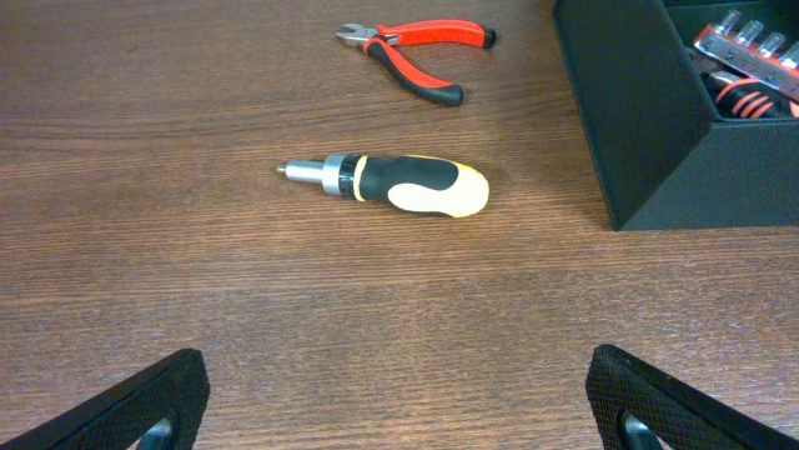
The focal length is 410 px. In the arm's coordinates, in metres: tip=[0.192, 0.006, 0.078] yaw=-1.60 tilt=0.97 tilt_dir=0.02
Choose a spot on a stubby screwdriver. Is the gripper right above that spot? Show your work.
Stubby screwdriver: at (400, 186)
Spot straight below the gripper: (412, 408)
Error right in the picture ≈ -0.005 m
Error up in the picture ≈ 0.098 m
Picture right, in the arm's axes = (cos(yaw), sin(yaw)) = (cos(-1.60), sin(-1.60)) = (-0.029, -1.000)
Picture up, in the arm's axes = (-sin(yaw), cos(yaw)) = (1.000, -0.029)
Move = error right · picture right + error up · picture up = -0.005 · (-0.029, -1.000) + 0.098 · (1.000, -0.029) = (0.098, 0.002) m
Target = tip + move = (0.192, 0.006) + (0.098, 0.002) = (0.290, 0.008) m
Length of the move = √(0.098² + 0.002²) = 0.098 m
Lined up (within 0.02 m)? 0.098 ≥ 0.02, so no
